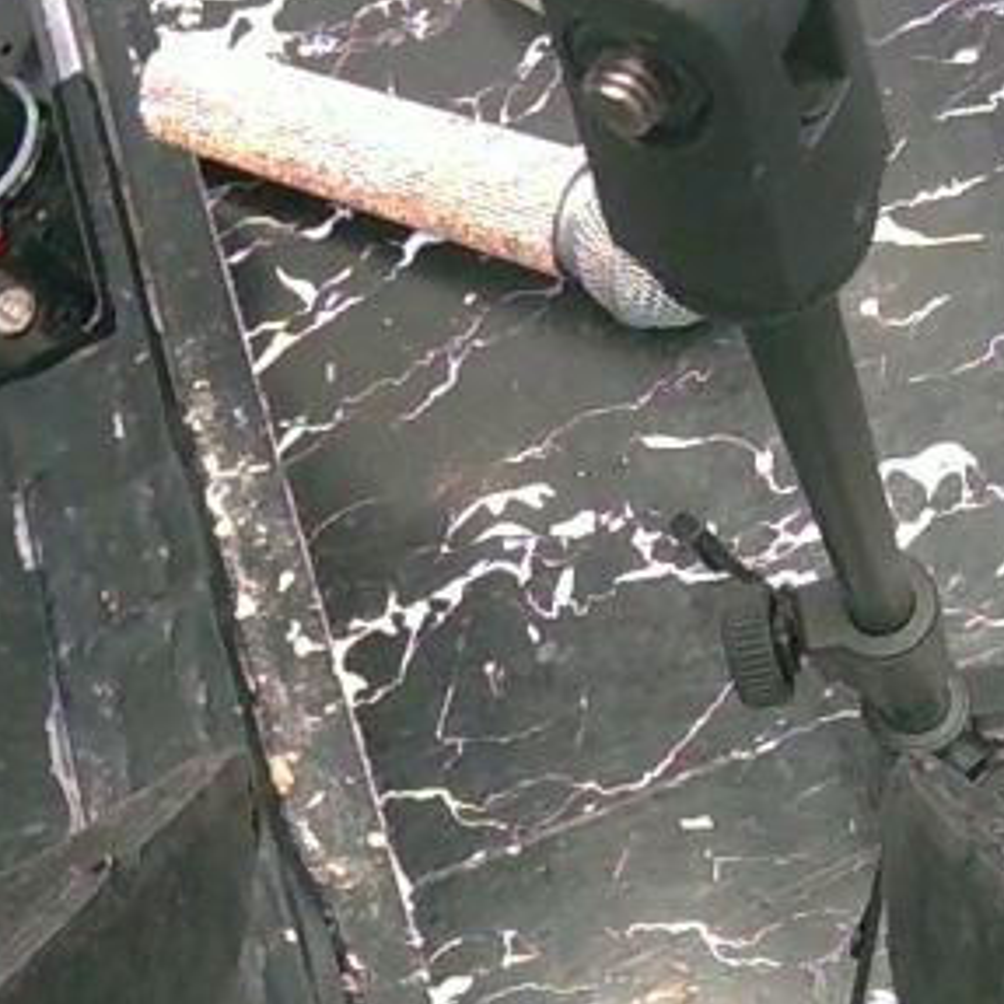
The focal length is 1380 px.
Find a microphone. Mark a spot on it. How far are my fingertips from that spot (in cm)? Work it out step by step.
Where the fingertips would meet: pixel (561, 787), depth ≈ 14.9 cm
Microphone: pixel (498, 190), depth ≈ 42.2 cm
Forward = object depth − fingertip depth = 42.2 − 14.9 = 27.3 cm
Right of the fingertips ≈ -2.2 cm
Down from the fingertips ≈ -14.7 cm
Total distance = √(forward² + right² + down²) = √(27.3² + (-2.2)² + (-14.7)²) = 31.1 cm
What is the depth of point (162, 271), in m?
0.512
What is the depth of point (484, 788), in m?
0.411
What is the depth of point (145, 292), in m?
0.513
